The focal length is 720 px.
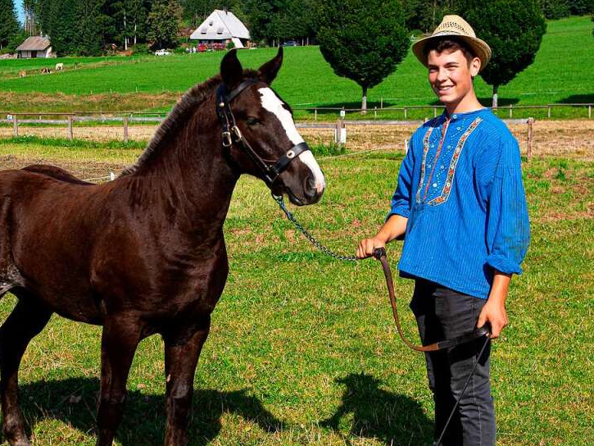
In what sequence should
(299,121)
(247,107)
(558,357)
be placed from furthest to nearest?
(299,121) → (558,357) → (247,107)

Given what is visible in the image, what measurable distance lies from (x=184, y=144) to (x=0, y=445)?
2.83 m

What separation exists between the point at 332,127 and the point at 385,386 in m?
23.6

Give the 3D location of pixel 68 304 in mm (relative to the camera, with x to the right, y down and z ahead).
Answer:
(-1454, 517, 4478)

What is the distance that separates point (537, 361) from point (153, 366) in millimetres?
3710

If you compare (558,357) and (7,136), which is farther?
(7,136)

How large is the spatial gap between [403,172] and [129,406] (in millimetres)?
3093

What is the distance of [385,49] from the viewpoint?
49.3 meters

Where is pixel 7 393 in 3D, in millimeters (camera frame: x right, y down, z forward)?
(-2116, 1243, 5095)

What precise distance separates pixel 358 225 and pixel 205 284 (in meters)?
9.87

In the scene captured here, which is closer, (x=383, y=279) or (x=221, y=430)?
(x=221, y=430)

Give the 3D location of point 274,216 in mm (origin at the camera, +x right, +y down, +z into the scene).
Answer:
(-471, -139, 14656)

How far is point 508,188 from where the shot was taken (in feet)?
12.5

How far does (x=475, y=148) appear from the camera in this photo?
3949 mm

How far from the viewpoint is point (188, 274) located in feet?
13.1

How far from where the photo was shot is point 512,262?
380 centimetres

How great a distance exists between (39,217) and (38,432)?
6.01ft

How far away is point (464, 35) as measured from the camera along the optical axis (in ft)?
12.9

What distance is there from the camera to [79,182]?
5068 mm

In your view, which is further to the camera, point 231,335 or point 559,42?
point 559,42

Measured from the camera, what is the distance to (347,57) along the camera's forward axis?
1935 inches

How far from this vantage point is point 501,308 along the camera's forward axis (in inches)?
149

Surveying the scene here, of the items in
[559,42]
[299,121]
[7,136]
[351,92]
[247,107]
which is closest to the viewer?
[247,107]
